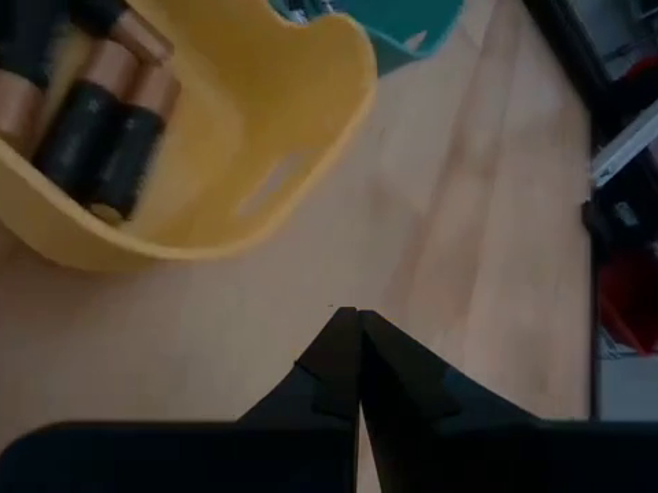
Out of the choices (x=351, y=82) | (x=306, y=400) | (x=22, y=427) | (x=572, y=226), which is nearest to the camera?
(x=306, y=400)

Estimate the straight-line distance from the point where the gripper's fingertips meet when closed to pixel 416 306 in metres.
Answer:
0.111

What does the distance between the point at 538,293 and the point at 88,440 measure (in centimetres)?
32.4

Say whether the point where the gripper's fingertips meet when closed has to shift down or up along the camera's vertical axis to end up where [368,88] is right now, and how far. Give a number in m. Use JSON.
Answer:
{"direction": "up", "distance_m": 0.064}

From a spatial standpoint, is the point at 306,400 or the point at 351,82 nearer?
the point at 306,400

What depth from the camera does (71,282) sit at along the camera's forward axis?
0.116 meters

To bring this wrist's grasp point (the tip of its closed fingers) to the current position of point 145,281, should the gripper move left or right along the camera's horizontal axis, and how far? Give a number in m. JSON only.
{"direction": "left", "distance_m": 0.061}

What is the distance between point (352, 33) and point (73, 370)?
11.9 cm

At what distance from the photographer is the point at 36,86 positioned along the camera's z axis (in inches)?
4.34

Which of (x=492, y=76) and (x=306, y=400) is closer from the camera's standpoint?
(x=306, y=400)

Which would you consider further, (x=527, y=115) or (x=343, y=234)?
(x=527, y=115)

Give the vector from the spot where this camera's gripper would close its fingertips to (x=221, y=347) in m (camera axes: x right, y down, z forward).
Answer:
(-0.041, 0.012, 0.032)

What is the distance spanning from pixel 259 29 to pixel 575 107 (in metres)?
0.473

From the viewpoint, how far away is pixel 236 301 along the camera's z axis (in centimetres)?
14.9

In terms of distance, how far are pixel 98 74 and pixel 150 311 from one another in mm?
69

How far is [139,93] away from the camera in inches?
5.09

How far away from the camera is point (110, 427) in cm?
3.4

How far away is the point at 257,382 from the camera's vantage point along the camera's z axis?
0.147 metres

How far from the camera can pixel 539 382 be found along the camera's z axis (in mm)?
281

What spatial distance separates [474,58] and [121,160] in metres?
0.305

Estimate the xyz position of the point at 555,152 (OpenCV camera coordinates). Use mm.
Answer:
(209, -87, 416)

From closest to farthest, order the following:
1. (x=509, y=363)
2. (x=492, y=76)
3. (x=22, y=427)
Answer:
(x=22, y=427) → (x=509, y=363) → (x=492, y=76)

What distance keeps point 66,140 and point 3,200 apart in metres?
0.026

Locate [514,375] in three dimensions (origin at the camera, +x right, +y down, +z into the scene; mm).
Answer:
(109, 76, 262)

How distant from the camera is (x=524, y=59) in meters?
0.423

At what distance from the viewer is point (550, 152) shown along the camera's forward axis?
40.6cm

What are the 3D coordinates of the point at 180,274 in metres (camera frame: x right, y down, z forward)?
(-0.047, 0.009, 0.138)
